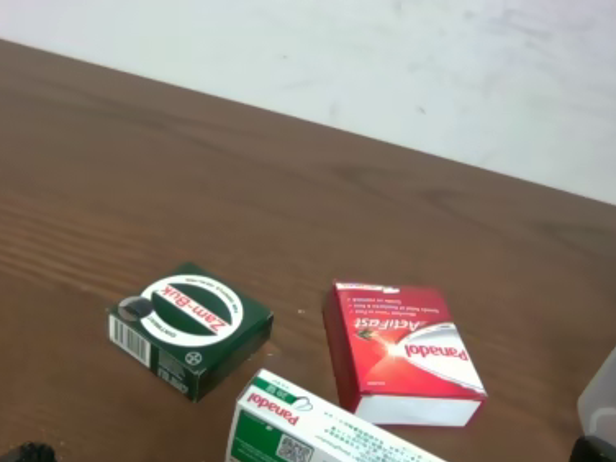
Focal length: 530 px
If each half of the frame held a separate inventory, which half's inventory, right or left, would contain the red box at (403, 369)?
a: right
b: left
Answer:
a: right
To find the red box at (403, 369) in a copy of this photo flipped top-to-bottom, should you look on the right or left?
a: right
b: left
Answer:
a: right
